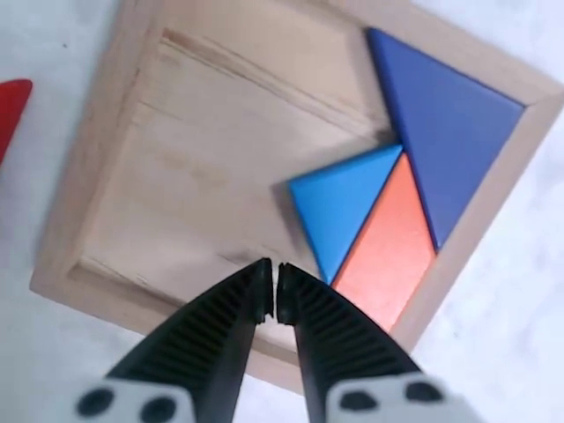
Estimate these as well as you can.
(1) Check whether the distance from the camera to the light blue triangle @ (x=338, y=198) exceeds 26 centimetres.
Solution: No.
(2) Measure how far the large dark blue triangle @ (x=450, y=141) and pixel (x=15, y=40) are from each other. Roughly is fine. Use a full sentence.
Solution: The Euclidean distance from the large dark blue triangle @ (x=450, y=141) to pixel (x=15, y=40) measures 13 centimetres.
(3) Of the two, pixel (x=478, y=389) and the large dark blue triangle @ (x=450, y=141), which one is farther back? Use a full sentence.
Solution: Of pixel (x=478, y=389) and the large dark blue triangle @ (x=450, y=141), the more distant from the viewpoint is pixel (x=478, y=389).
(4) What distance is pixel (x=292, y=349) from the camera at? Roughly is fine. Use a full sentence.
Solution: The estimated depth of pixel (x=292, y=349) from the camera is 13 centimetres.
